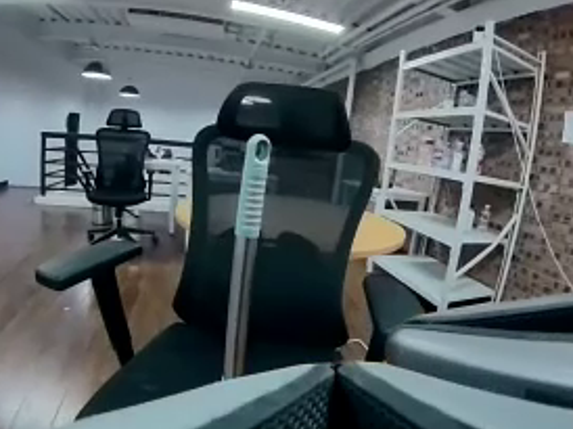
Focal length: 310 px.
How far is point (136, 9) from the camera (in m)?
3.29
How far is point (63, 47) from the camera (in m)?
3.87
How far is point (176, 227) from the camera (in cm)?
336.9
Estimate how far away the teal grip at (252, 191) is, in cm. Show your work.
Actual size ≈ 9.7 cm
Opposite edges: (247, 236), (259, 134)
Apparent size = √((259 − 247)² + (236 − 134)²) = 103 px
Depth = focal length × actual size ÷ apparent size = 310 × 9.7 ÷ 103 = 29.2 cm
